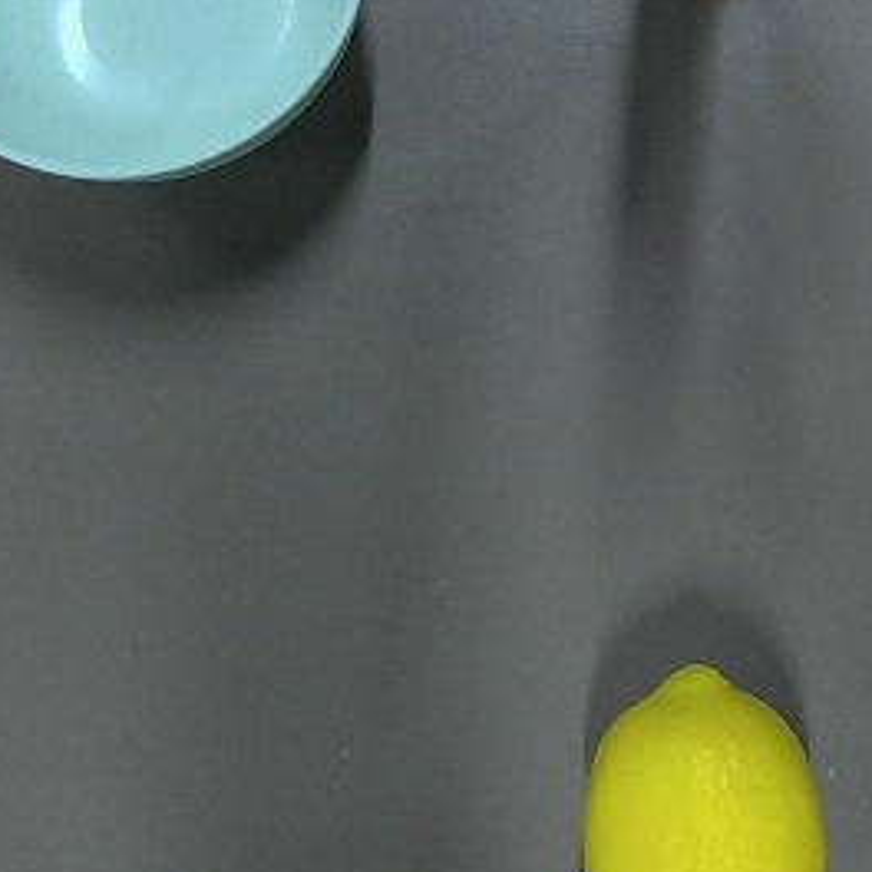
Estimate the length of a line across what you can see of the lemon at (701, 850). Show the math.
True size ≈ 6.1 cm
Endpoints: (586, 850), (824, 850)
Size in pixels = 824 - 586 = 238 px
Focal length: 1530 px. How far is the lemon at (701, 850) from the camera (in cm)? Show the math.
Distance = focal length * true size / size in pixels = 1530 * 6.1 / 238 = 39.2 cm
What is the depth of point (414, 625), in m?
0.445
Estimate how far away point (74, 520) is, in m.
0.445
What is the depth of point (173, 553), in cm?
44.5
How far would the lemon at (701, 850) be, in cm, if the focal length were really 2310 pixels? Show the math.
Distance = focal length * true size / size in pixels = 2310 * 6.1 / 238 = 59.2 cm
